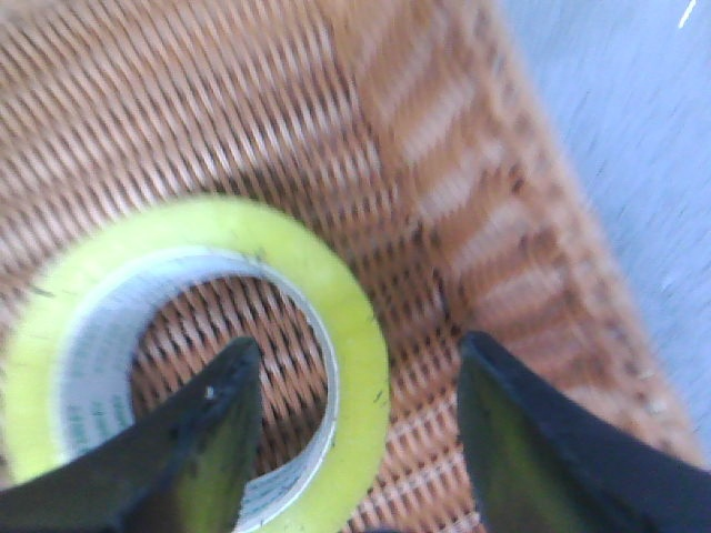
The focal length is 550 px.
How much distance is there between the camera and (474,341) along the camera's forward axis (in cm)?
10.9

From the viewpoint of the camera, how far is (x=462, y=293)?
205 mm

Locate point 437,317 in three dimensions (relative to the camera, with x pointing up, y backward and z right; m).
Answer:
(-0.028, -0.214, 0.032)

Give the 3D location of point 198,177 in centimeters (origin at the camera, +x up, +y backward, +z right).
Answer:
(2.7, -21.7, -6.2)

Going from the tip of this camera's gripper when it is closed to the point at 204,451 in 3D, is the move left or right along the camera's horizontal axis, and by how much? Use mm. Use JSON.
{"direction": "left", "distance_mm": 20}

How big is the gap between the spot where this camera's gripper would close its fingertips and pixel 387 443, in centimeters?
10.4

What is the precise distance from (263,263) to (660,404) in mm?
120

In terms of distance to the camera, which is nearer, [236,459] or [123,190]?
[236,459]

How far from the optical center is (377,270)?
21.5 cm

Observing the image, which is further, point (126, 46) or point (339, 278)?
point (126, 46)

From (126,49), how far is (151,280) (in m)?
0.103

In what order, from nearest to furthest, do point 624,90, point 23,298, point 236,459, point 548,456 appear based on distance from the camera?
point 548,456, point 236,459, point 23,298, point 624,90

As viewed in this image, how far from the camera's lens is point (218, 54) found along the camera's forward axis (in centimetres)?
22.1

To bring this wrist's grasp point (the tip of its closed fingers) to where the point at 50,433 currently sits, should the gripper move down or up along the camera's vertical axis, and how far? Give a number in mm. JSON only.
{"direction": "down", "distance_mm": 21}

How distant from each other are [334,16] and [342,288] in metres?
0.119

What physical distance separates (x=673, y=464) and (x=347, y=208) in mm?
161

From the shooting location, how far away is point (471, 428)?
0.336ft

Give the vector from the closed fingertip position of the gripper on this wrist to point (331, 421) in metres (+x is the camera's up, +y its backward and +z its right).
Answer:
(-0.018, -0.042, -0.007)

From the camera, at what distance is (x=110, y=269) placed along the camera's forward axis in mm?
161

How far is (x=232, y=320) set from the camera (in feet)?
0.699

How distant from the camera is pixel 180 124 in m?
0.219

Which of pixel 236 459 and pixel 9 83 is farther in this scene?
pixel 9 83

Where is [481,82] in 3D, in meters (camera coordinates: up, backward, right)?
(0.049, -0.167, 0.038)

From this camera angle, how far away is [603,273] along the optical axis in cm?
15.9

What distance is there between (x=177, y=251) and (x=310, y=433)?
0.092m

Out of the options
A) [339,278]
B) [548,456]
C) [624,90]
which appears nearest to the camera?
[548,456]
